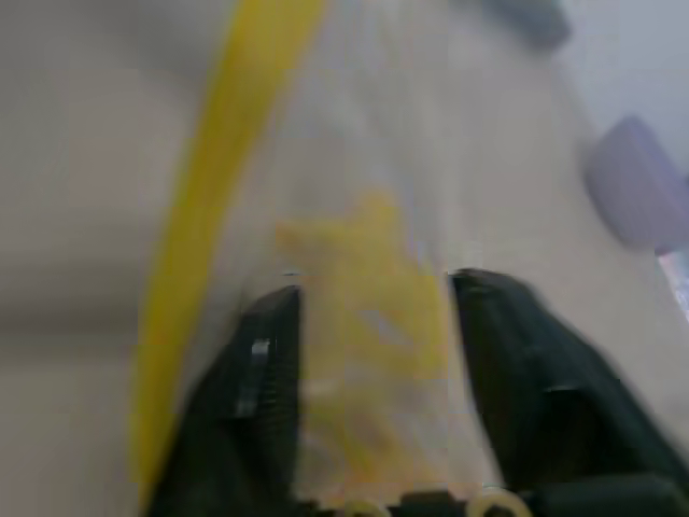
Question: How far away from the viewer does point (584, 200) sit in cm? Answer in JSON.
Answer: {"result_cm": 39.9}

Question: Please estimate how far point (548, 397) lies from point (584, 200). I need it in cm. Answer in JSON.
Answer: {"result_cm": 39.9}

Question: Guess how far point (247, 313) is from the lens. I need it in cm. Answer in JSON.
Answer: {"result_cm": 8.1}

Question: how far away is point (255, 361) from the camera in this shot
I need it in cm. Answer in JSON.
Answer: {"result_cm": 6.8}

Question: Between point (247, 313) and point (255, 361), what's the distance in cm? Answer in JSON.
Answer: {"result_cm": 1.4}

Question: Depth comparison between point (265, 302) and point (548, 397): which is farther? Answer in JSON.
Answer: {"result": "point (265, 302)"}

Question: Along the viewing direction, how far away is point (210, 376) in cm? Answer in JSON.
Answer: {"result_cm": 6.7}

